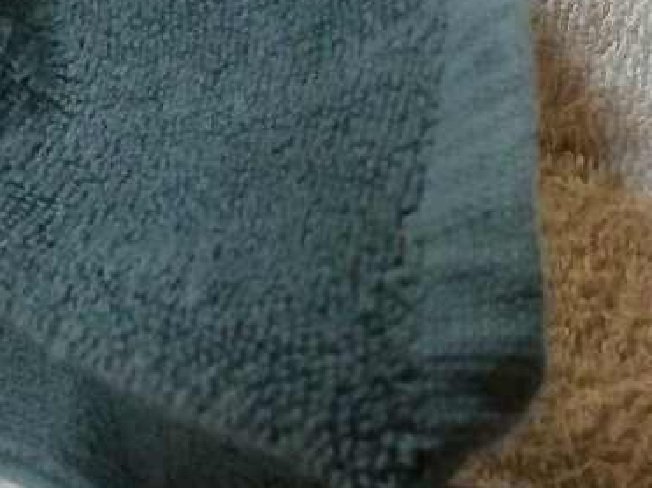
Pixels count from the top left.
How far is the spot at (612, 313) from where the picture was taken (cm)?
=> 21.3 cm
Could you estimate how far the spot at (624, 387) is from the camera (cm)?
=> 21.2 cm
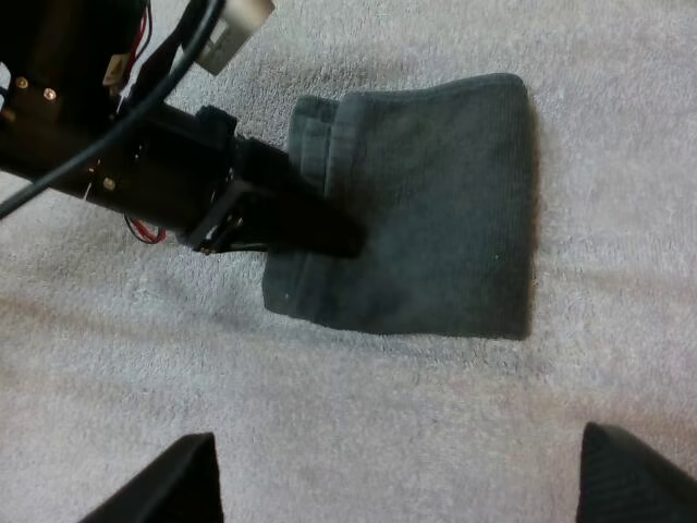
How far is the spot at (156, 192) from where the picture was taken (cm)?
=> 29.7 cm
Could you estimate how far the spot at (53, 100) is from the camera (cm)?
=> 26.0 cm
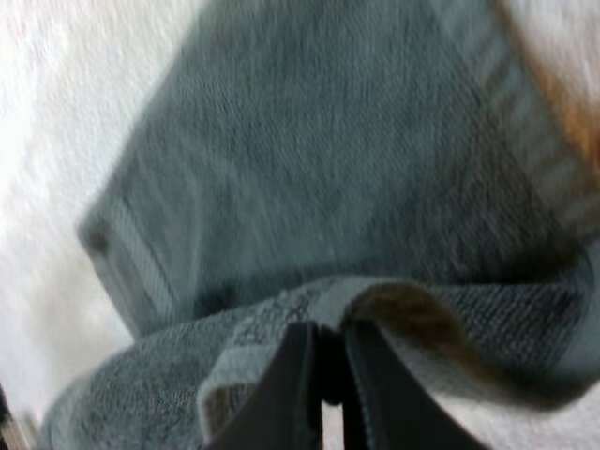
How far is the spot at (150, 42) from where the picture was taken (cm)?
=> 23.2 cm
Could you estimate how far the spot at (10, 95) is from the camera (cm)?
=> 32.4 cm
